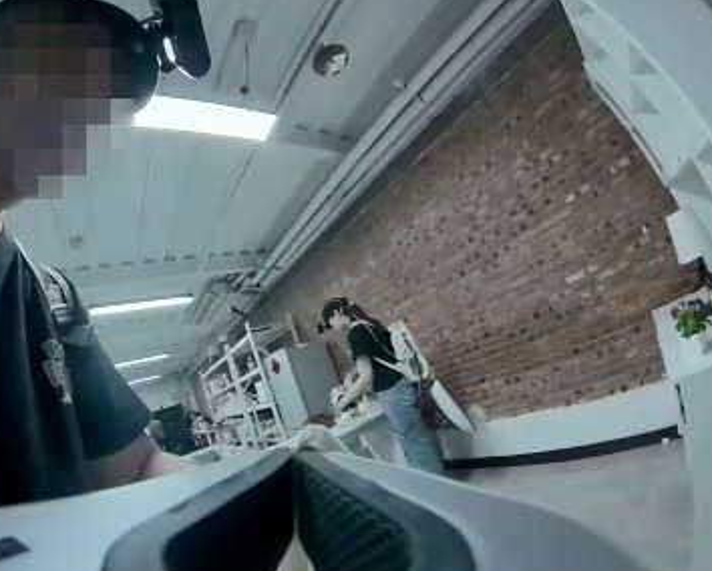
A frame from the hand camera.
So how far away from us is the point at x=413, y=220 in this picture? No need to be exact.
245 cm.
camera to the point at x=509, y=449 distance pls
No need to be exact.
198 cm.
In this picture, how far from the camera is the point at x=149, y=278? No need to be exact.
284 cm.
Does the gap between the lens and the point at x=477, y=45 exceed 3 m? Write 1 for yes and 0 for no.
0
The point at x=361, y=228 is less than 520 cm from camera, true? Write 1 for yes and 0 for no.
1
